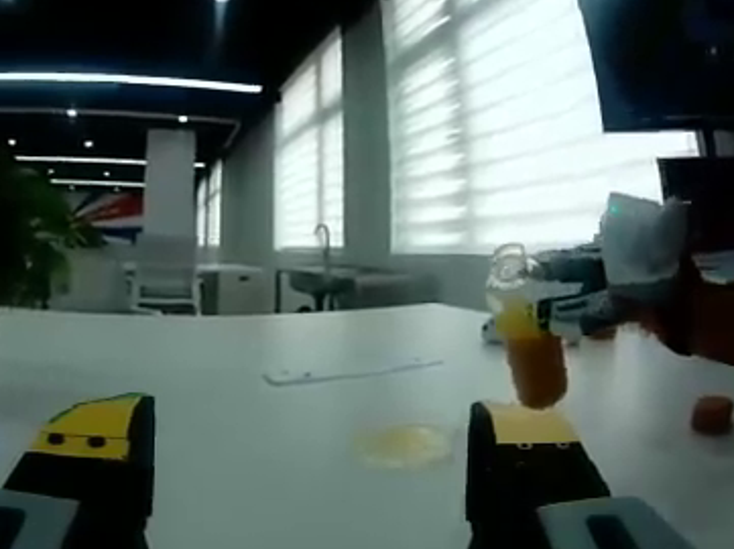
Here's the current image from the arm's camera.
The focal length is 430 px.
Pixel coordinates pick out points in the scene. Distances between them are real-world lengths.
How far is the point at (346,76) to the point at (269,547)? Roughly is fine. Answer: 3.1 metres
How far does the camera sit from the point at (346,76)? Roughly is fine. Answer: 2.9 metres
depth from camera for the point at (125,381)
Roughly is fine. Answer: 0.5 metres
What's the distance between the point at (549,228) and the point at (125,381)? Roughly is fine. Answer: 1.5 metres
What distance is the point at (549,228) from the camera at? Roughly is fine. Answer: 1.5 metres
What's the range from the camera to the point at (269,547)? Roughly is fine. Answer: 0.2 metres
